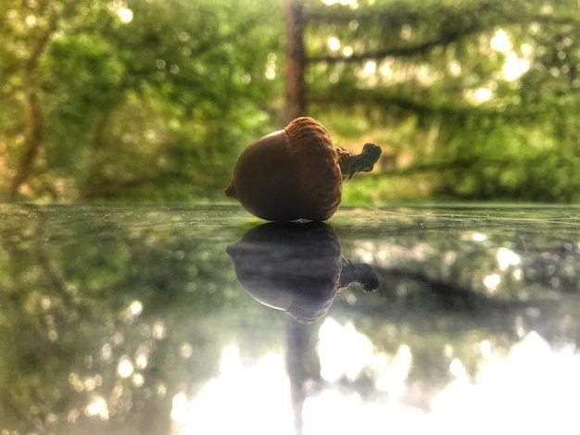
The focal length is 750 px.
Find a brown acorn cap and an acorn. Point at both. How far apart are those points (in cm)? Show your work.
Brown acorn cap: at (316, 167), depth ≈ 14.1 cm
Acorn: at (296, 172), depth ≈ 14.1 cm
Offset in the image plane ≈ 0.4 cm
Depth offset = 14.1 - 14.1 = 0.0 cm
Total distance = √(offset in the image plane² + depth offset²) = √(0.4² + 0.0²) = 0.4 cm
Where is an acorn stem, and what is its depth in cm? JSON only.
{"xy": [358, 159], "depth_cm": 15.4}
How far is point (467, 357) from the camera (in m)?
0.084
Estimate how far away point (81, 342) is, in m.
0.087
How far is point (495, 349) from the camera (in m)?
0.086
